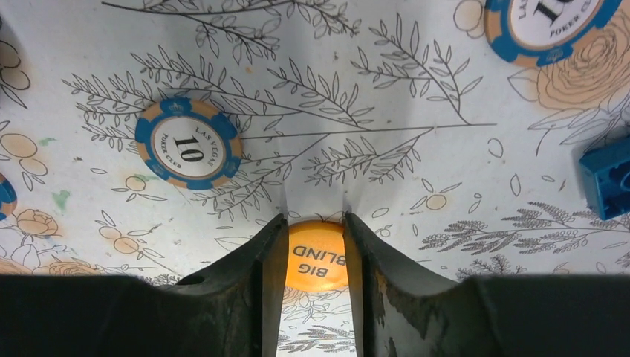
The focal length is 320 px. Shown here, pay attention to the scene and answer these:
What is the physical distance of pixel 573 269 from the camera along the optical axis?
7.01 inches

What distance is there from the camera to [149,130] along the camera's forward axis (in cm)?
11.8

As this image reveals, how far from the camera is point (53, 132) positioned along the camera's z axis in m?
0.121

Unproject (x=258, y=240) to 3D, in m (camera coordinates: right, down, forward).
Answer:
(-0.020, 0.020, 0.108)

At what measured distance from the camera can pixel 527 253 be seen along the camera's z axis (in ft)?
0.555

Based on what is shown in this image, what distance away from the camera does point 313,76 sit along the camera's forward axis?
0.362ft

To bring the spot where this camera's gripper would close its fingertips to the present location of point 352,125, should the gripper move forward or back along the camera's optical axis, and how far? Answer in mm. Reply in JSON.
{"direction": "back", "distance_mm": 27}

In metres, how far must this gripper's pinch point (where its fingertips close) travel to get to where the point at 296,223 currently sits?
0.010

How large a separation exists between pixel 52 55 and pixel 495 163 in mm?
168

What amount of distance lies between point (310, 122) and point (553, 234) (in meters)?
0.137

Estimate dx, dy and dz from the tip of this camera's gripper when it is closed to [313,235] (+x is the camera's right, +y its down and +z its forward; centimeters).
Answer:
(-0.1, 0.7, 0.3)

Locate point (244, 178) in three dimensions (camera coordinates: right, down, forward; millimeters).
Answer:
(-31, -2, 136)

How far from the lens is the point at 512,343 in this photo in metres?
0.029

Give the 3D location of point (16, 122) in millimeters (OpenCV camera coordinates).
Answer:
(-112, -22, 118)

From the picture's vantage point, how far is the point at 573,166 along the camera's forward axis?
0.136m

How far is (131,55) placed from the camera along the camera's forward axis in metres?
0.105

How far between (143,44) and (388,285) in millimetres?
104

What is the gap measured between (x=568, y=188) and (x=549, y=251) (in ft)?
0.143

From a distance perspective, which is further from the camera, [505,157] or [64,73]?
[505,157]

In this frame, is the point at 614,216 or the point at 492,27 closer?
the point at 492,27

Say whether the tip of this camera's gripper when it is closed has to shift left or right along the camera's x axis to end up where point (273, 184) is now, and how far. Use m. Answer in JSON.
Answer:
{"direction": "left", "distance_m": 0.018}

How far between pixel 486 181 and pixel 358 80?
0.245 ft

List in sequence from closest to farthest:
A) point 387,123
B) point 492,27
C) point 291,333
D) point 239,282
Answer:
point 239,282 < point 492,27 < point 387,123 < point 291,333

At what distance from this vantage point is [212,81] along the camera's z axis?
0.363 ft

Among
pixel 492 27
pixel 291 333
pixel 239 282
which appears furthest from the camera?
pixel 291 333

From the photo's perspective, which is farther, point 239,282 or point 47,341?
point 239,282

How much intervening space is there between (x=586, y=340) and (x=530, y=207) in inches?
5.54
